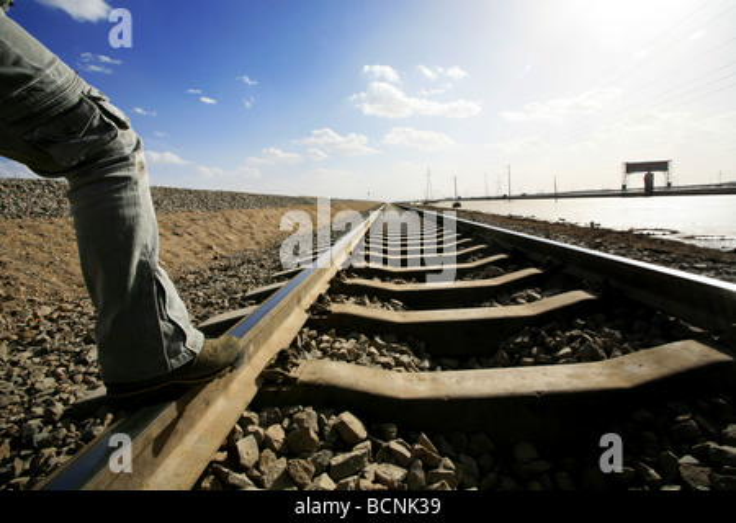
Q1. What is the direct line distance between the small rock at (233, 478) and the shoe sole at (179, 381), in m? Number only.
A1. 0.178

Q2. Tell me how far into the scene the small rock at (233, 478) sits, measured from the camera. Report lengths in m. Number only.
A2. 0.630

Q3. Give me the depth of the shoe sole at (179, 381). Report lengths in m. Number only.
A3. 0.686

